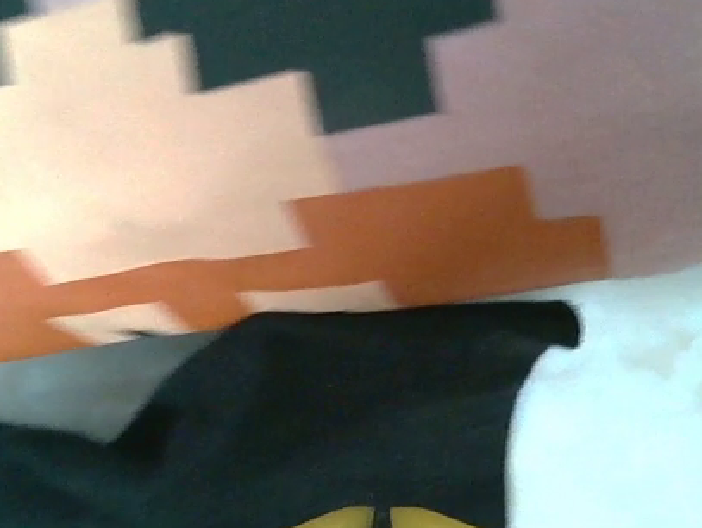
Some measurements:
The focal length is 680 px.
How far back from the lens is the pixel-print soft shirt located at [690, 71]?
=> 6.1 cm
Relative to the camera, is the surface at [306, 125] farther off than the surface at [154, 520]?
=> nope
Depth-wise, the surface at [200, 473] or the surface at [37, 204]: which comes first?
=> the surface at [37, 204]
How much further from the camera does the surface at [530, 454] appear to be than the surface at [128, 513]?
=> 2.6 cm
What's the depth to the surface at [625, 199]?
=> 6.8 cm
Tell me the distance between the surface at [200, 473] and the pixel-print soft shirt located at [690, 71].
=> 9.6 cm
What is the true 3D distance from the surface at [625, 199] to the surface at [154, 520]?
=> 9.7 cm
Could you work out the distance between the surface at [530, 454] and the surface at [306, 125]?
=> 10.3 cm
